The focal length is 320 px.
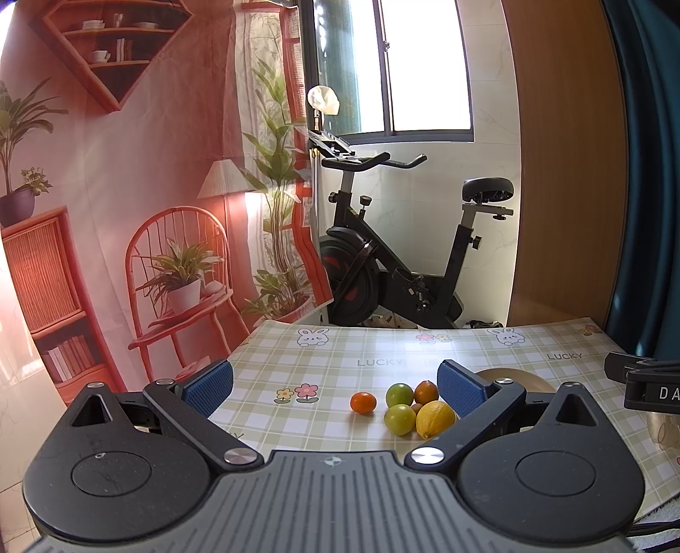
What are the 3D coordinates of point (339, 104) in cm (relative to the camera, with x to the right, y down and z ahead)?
(3.1, -109.5, 168.7)

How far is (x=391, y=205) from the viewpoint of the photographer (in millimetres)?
1603

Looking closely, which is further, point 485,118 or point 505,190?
point 485,118

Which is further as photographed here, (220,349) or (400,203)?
(400,203)

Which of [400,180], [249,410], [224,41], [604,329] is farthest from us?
[400,180]

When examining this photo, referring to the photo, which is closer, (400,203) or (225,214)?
(225,214)

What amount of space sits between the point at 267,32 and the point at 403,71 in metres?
0.790

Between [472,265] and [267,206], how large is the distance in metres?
0.978

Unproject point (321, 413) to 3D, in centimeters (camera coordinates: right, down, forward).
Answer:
(-2.2, 20.5, 49.2)

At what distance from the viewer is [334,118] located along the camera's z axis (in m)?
1.727

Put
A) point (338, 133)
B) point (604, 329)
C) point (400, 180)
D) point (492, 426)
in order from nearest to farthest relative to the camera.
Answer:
1. point (492, 426)
2. point (604, 329)
3. point (400, 180)
4. point (338, 133)

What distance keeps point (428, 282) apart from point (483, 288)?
0.331 metres

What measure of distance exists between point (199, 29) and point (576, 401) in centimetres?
124.9

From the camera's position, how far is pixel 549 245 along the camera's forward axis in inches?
27.54

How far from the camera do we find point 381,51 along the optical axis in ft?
4.587

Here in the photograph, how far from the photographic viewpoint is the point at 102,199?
660 mm

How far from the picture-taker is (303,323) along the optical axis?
144.1cm

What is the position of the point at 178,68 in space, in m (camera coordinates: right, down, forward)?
(-0.493, -0.692, 0.739)

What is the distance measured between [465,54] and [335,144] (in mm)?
800

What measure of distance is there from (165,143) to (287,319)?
2.776 feet

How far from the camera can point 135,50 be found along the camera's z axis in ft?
1.956

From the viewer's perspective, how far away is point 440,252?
152.0cm

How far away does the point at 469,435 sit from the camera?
0.215 ft
